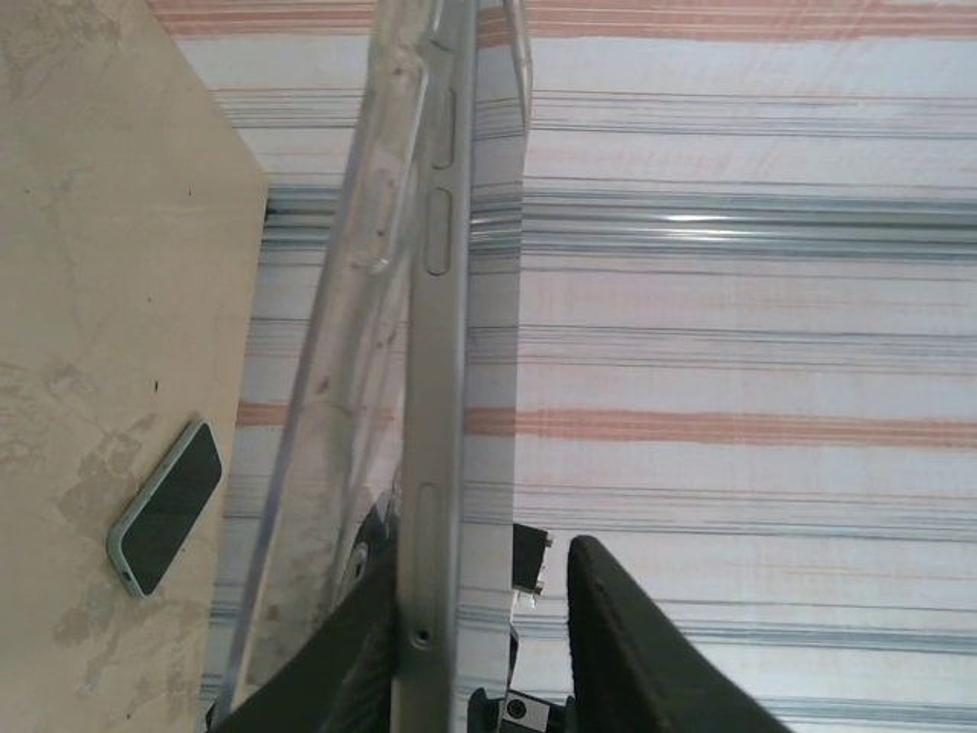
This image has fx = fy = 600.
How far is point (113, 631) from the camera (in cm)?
44.3
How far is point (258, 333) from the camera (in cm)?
73.4
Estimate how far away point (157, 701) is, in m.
0.504
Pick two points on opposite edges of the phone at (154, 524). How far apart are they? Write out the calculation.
Real size: about 14.8 cm
Edge pixels: (122, 578), (210, 431)
Apparent size = sqrt((210 - 122)^2 + (578 - 431)^2) = 171 px
